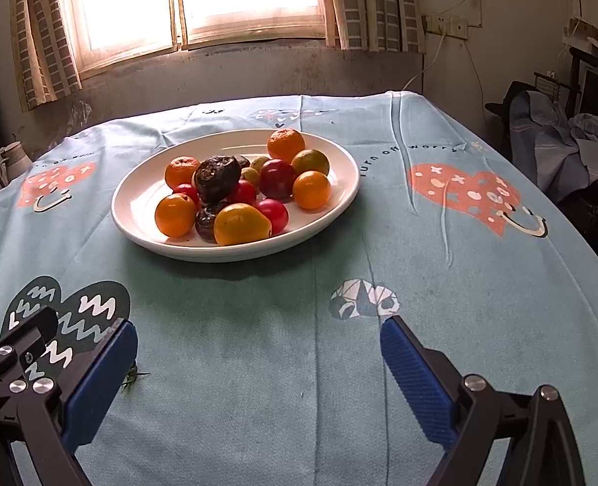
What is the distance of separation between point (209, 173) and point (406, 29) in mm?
903

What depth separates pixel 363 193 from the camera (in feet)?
0.99

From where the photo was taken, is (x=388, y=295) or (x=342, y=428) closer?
(x=342, y=428)

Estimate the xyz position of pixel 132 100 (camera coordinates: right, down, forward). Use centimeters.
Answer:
(-65.5, -57.9, 99.3)

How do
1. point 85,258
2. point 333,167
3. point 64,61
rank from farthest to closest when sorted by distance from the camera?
point 64,61, point 333,167, point 85,258

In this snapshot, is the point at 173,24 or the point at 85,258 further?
the point at 173,24

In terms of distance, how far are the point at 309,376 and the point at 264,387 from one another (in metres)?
0.03

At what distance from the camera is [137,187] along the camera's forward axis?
1.006 feet

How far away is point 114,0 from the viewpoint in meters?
0.77

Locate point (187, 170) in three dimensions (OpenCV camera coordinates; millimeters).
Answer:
(-118, -79, 304)

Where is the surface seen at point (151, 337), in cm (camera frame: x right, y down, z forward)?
(-9.8, 6.5, 18.3)

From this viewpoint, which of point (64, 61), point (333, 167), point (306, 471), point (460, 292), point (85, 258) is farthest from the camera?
point (64, 61)

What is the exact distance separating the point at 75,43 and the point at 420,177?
1.45 metres

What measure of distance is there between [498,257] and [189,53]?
114.4 cm

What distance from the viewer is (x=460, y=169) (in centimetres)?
33.0

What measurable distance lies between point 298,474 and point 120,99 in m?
1.32

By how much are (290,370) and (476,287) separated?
0.468 ft

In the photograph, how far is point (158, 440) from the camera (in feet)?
0.42

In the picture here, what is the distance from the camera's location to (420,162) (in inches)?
13.54

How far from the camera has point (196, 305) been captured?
0.20 meters

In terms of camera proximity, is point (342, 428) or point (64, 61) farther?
point (64, 61)

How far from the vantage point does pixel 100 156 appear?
1.338ft

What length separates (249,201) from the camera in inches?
10.72
